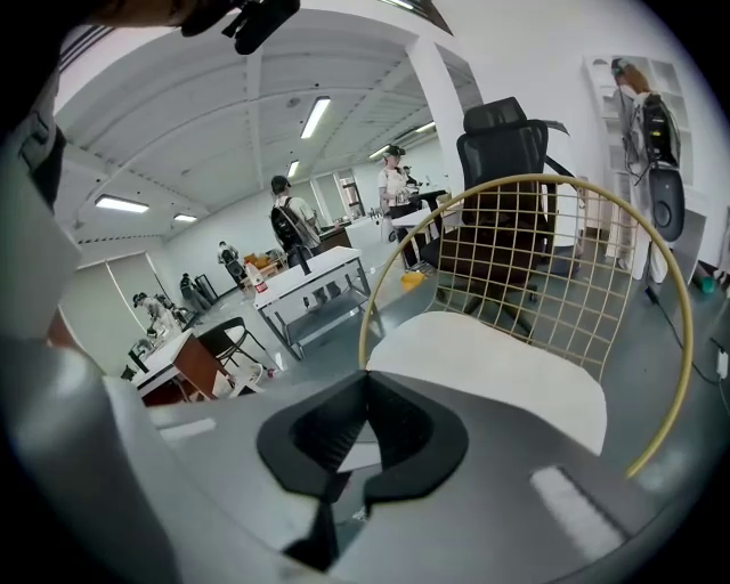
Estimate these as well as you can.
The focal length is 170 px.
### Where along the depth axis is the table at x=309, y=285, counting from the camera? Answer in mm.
952 millimetres.

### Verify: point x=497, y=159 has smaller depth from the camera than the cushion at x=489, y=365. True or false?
False.

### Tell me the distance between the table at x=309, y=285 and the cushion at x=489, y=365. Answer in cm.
90.1 centimetres.

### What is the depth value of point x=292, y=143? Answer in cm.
293.6 centimetres.

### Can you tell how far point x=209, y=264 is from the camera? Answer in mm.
4554 millimetres.

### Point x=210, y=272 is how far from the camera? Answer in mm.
4632 millimetres.

